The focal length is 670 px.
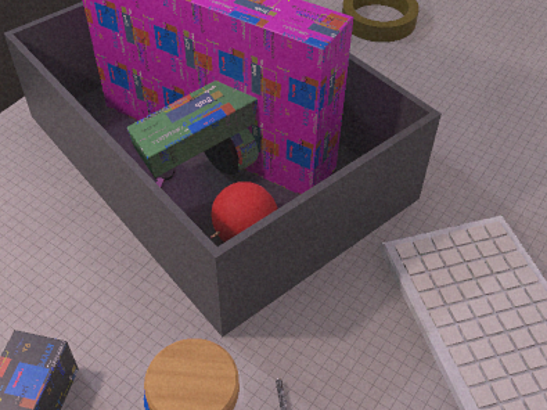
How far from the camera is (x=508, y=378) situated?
57.2 cm

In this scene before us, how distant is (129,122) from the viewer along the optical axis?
78.6 cm

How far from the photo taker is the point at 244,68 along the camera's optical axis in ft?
2.068

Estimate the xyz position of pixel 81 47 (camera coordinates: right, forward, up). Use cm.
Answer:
(-22.4, 77.2, 18.3)

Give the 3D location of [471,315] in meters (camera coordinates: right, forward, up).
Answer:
(0.175, 0.607, -0.097)

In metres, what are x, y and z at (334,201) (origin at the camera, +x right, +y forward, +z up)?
(0.053, 0.591, 0.003)

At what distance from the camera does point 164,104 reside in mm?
737

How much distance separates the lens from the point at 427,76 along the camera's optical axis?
851 mm

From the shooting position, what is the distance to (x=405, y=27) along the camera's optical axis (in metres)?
0.889

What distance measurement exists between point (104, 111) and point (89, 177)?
0.389 ft

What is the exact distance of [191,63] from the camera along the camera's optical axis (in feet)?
2.183

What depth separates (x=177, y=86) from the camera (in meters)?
0.703

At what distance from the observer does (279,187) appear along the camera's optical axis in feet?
2.368
